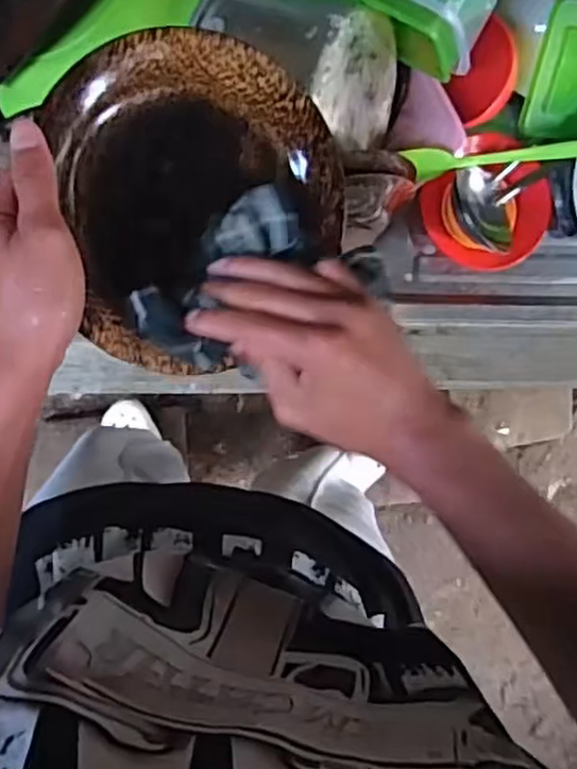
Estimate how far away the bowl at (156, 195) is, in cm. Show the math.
Endpoints: (189, 26), (189, 375)
Real size ≈ 20.3 cm
Size in the image = 375 - 26 = 349 px
Focal length ≈ 740 px
Depth = focal length × real size / size in the image = 740 × 20.3 / 349 = 43.0 cm
